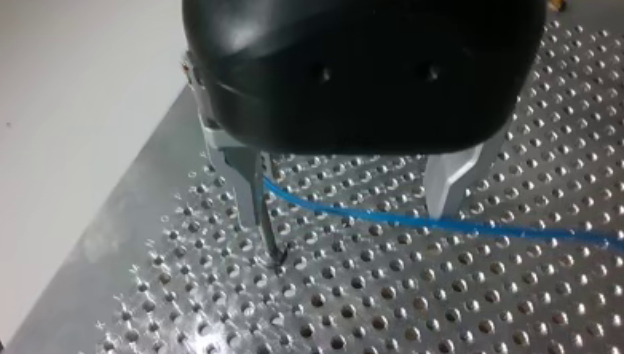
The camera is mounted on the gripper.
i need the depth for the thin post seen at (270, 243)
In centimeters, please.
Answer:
30.9 centimeters
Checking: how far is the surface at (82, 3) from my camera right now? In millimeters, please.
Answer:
485 millimeters
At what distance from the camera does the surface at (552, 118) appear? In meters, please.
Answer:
0.381 meters
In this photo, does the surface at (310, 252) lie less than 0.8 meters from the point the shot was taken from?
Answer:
yep
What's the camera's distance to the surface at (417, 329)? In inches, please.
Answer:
11.5 inches
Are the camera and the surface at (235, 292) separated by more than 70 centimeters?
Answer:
nope
